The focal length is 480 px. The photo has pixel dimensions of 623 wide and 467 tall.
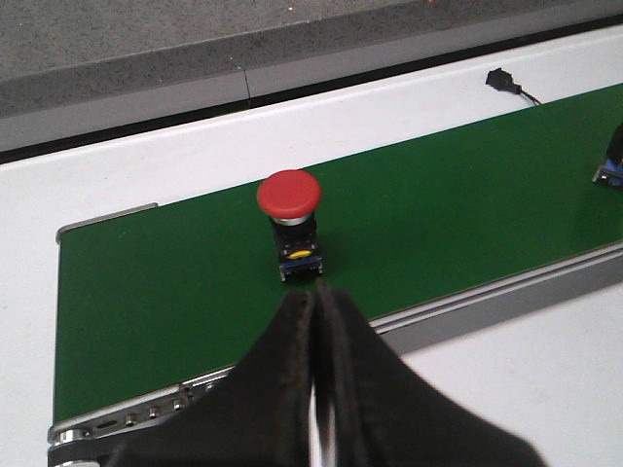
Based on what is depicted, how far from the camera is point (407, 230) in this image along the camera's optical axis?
352 mm

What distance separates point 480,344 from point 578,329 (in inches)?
3.02

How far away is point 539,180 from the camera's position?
0.374 meters

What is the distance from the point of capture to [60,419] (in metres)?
0.278

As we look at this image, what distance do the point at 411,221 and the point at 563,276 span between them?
0.114 meters

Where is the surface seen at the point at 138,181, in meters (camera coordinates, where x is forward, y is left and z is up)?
(0.495, 0.179, 0.032)

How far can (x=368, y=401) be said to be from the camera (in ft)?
0.227

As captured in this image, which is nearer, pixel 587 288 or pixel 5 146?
pixel 587 288

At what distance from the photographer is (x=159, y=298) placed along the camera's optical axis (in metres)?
0.329

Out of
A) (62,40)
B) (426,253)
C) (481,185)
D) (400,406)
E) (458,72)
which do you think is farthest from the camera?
(458,72)

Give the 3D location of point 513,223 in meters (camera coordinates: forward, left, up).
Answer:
(0.349, -0.147, -0.008)

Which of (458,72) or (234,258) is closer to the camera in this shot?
(234,258)

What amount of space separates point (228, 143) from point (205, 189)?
0.225 ft

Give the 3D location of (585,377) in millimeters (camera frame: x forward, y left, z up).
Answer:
(343, -195, -118)

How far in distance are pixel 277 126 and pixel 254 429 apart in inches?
19.47

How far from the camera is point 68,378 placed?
0.968 feet

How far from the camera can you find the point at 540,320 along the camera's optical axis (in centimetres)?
37.4

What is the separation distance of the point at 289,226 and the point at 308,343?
0.631 feet

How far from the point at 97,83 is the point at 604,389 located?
51.7cm

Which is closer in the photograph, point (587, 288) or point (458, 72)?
point (587, 288)

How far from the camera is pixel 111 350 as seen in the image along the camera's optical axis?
0.306m

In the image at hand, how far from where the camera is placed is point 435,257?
33.5 cm

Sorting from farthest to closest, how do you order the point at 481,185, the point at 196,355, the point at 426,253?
the point at 481,185 → the point at 426,253 → the point at 196,355
